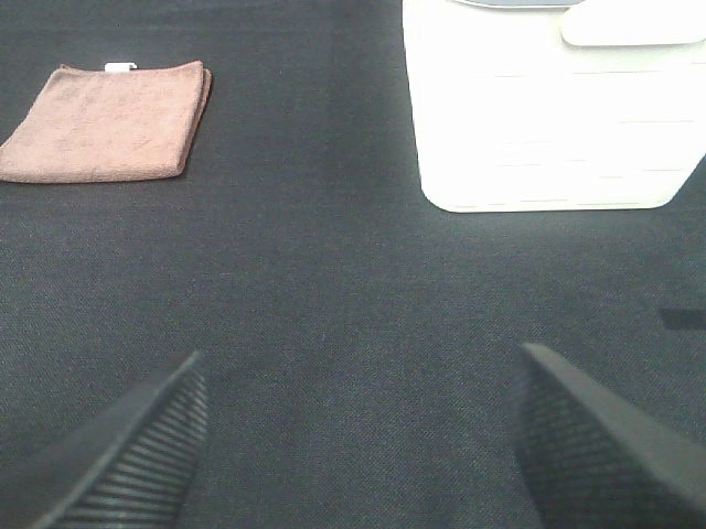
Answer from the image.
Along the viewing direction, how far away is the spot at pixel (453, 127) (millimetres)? It's 396 millimetres away.
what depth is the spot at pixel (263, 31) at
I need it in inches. Estimated at 25.9 inches.
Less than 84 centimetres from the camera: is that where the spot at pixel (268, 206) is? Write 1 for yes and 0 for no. 1
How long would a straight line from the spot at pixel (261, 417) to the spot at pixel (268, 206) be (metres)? Estimated: 0.189 metres.
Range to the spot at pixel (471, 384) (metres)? It's about 0.376 metres away.
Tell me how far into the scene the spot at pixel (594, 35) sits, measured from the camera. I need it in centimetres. It's roughly 32.3 centimetres from the lens.
